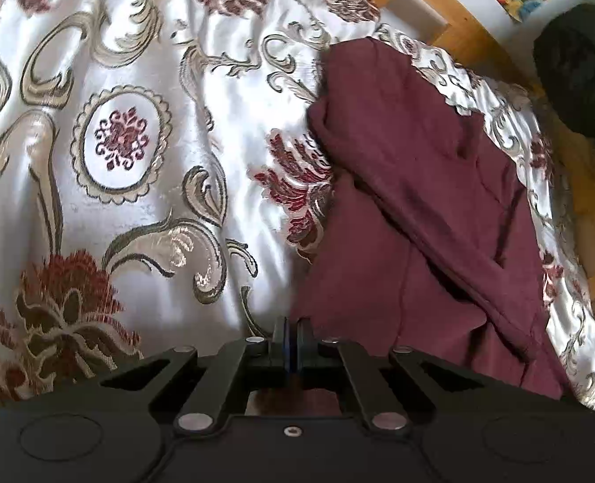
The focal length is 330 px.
The depth at the point at [78, 164] is 144 millimetres.
The straight-line distance between the point at [562, 271] and the point at [261, 112] is 508 millimetres.
In this image, the depth of the point at [261, 112] is roughly 269 millimetres.
The segment joining the point at [73, 118] and the point at [56, 161] has a length of 31 millimetres.
Measured from the camera, the farther of the point at [562, 271] and the point at [56, 161] is the point at [562, 271].
The point at [423, 295] lies at a distance from the point at [78, 164] of about 254 millimetres.
Seen from the camera, the point at [73, 118] lies at a depth of 141 millimetres.
The depth of the point at [423, 295] is 249 millimetres.
